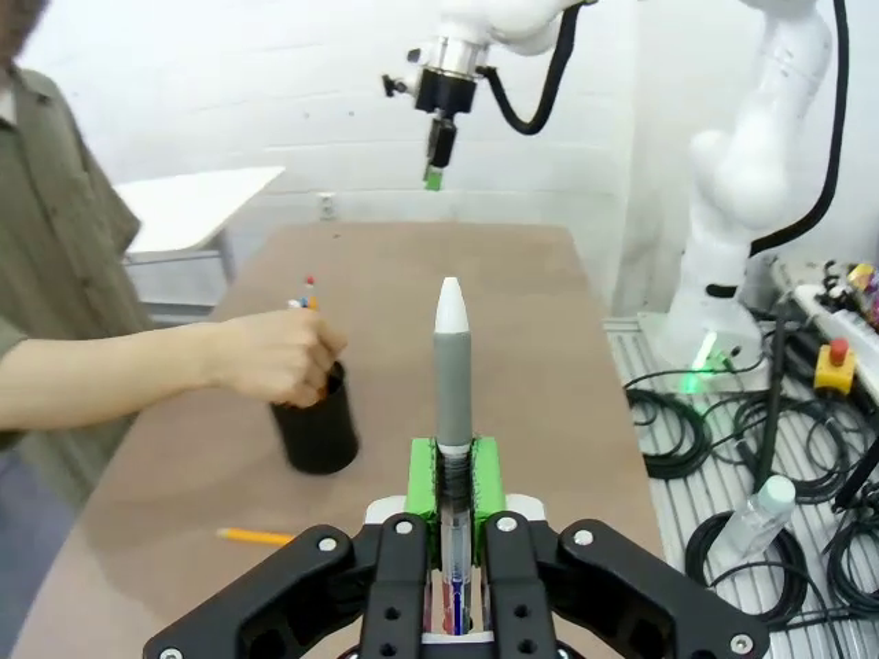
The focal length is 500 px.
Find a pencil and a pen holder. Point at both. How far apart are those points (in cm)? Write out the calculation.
Pencil: at (234, 534), depth: about 41.4 cm
Pen holder: at (319, 435), depth: about 44.8 cm
Difference in the image plane: about 12.3 cm
Depth difference = 44.8 - 41.4 = 3.4 cm
Total distance = sqrt(difference in the image plane^2 + depth difference^2) = sqrt(12.3^2 + 3.4^2) = 12.8 cm
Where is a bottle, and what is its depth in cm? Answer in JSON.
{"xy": [761, 518], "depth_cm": 43.2}
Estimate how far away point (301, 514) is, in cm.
44.2
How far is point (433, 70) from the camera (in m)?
0.63
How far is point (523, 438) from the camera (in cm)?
51.2
